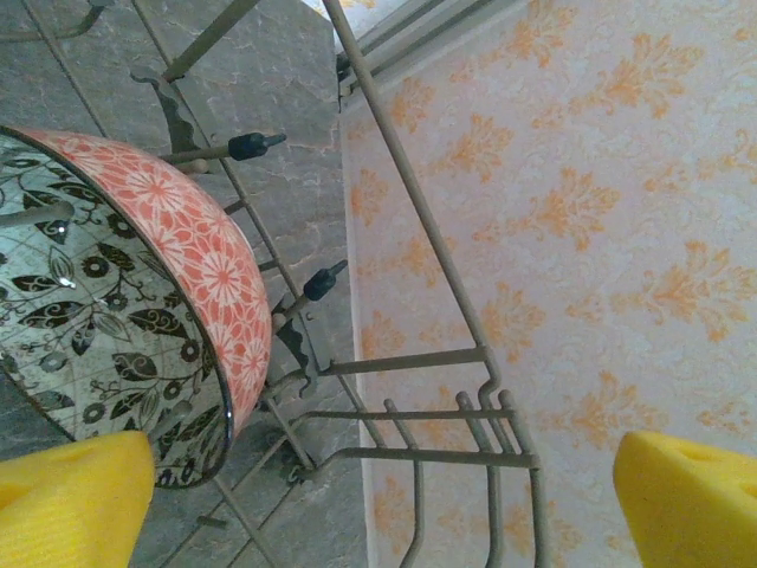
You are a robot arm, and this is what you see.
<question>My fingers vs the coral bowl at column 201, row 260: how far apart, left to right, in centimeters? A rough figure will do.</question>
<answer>4 centimeters left</answer>
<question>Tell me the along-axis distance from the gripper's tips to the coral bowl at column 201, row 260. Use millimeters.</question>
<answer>31 millimeters</answer>
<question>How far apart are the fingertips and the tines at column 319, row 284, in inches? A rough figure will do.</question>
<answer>4 inches</answer>
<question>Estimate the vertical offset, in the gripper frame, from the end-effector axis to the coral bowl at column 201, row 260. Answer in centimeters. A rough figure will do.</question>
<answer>3 centimeters up</answer>
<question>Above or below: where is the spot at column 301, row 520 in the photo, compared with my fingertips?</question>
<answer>below</answer>
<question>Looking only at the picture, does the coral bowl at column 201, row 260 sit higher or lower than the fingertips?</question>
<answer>higher</answer>
